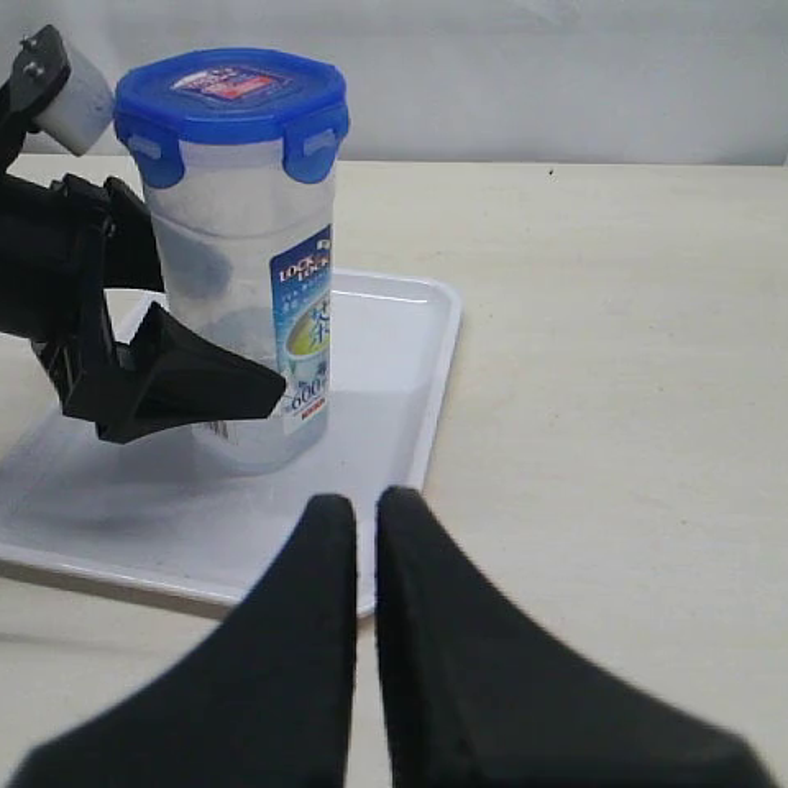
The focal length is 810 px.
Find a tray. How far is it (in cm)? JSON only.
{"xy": [143, 516], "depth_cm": 37.8}
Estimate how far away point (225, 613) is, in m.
0.336
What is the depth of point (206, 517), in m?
0.377
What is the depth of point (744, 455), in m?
0.407
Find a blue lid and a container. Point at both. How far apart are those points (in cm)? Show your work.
Blue lid: pixel (212, 97), depth ≈ 27.9 cm
Container: pixel (233, 132), depth ≈ 26.5 cm
Difference in the image plane ≈ 1.8 cm
Depth difference = 27.9 - 26.5 = 1.4 cm
Straight-line distance = √(difference in the image plane² + depth difference²) = √(1.8² + 1.4²) = 2.3 cm
